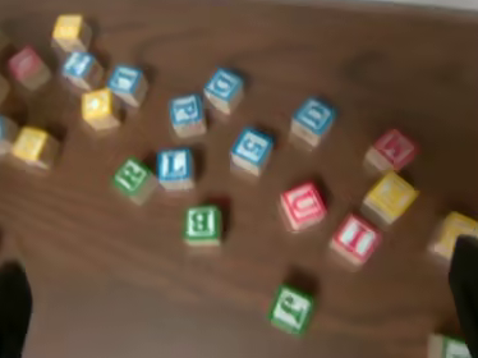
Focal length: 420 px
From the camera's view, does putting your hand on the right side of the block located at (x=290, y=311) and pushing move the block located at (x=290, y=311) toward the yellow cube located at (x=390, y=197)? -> no
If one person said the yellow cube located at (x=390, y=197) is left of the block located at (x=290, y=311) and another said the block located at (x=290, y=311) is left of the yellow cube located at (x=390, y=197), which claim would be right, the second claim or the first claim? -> the second claim
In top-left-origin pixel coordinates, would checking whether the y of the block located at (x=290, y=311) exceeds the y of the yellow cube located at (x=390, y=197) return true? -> yes
